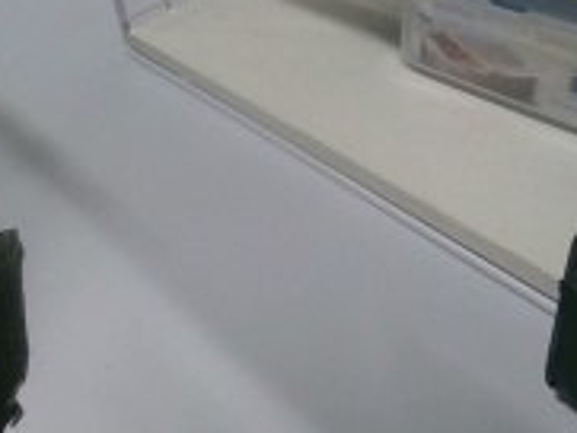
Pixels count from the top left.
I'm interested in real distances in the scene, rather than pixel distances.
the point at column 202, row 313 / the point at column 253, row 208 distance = 55 mm
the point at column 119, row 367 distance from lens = 221 mm
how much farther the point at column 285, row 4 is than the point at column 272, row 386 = 154 mm
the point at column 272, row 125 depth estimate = 300 mm
